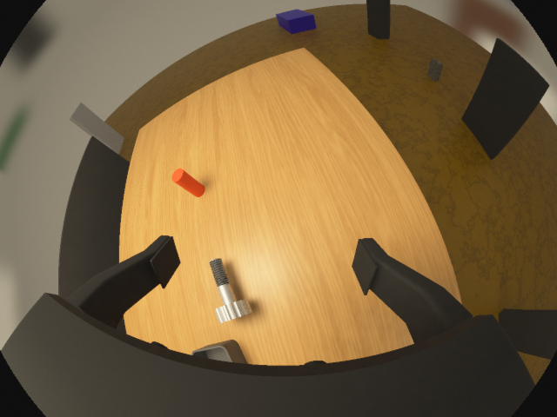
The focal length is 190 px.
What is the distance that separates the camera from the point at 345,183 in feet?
0.909

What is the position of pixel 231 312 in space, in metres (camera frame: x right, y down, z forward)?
(-0.057, 0.127, 0.210)

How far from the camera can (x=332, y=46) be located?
1622 mm

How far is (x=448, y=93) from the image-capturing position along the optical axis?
1047 millimetres

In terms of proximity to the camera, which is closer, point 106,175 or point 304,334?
point 304,334

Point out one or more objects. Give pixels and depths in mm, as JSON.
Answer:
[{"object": "bolt", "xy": [227, 294], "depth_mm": 233}, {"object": "cylinder", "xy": [188, 182], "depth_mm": 301}]

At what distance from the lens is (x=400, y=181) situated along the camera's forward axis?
10.00 inches

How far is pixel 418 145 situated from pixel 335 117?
106.8 centimetres

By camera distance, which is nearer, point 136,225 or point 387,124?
point 136,225

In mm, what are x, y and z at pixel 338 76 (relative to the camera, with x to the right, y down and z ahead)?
(528, -1176, 1388)

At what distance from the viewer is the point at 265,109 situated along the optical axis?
0.380m

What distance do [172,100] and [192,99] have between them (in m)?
2.229

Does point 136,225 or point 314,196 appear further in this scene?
point 136,225

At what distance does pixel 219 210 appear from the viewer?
319mm

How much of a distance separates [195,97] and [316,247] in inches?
21.87

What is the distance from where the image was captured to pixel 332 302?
225 mm

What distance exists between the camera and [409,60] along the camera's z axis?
1289 millimetres

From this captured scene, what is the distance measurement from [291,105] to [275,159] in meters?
0.140
